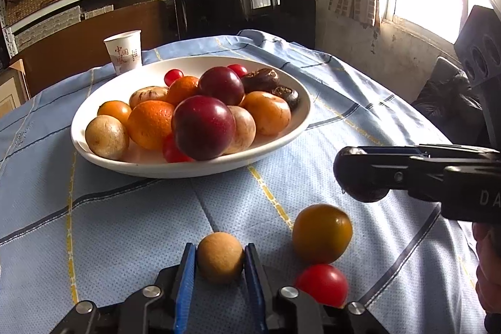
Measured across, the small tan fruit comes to 1 inch.
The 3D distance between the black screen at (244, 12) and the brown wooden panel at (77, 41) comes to 36 inches.
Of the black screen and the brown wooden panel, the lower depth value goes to the brown wooden panel.
